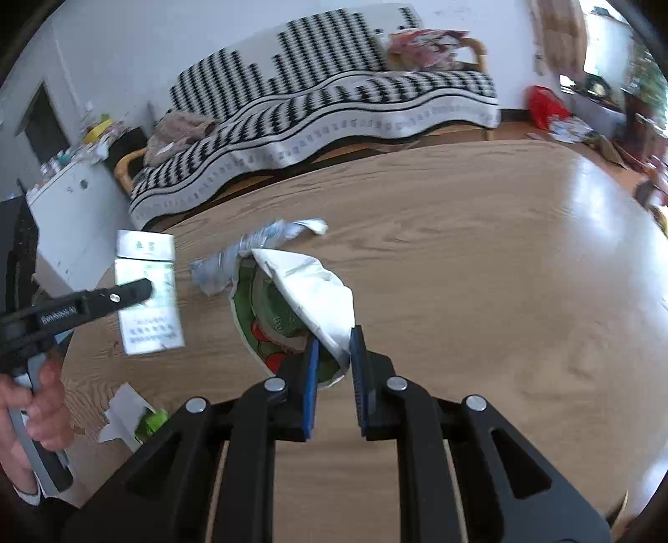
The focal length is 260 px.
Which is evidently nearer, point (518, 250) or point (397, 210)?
point (518, 250)

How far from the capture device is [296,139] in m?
0.77

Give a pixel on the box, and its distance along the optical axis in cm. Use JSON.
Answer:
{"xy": [154, 323], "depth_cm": 17.3}

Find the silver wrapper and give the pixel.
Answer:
(234, 263)

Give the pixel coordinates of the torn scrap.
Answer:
[134, 418]

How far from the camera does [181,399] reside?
19.6cm

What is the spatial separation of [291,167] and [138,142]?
1229 mm

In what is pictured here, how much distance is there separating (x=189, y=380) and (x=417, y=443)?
0.24 m

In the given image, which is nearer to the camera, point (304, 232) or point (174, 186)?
point (304, 232)

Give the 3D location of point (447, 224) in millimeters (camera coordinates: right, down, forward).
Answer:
(119, -52, 250)

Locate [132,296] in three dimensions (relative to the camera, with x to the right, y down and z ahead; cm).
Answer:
(-15.7, 1.8, 15.1)

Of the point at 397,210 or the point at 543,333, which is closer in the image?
the point at 543,333

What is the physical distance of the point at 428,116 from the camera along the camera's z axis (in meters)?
0.73

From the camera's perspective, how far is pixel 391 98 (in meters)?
0.70

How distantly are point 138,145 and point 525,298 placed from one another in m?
1.88

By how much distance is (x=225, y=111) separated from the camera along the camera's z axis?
1.06 metres

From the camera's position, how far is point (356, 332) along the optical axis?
111 mm

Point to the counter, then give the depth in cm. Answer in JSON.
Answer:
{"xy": [480, 272], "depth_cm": 20.3}

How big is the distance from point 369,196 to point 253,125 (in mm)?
719

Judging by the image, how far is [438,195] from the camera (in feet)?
0.94

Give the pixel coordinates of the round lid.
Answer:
(292,309)

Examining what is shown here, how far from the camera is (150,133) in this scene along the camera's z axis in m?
1.22
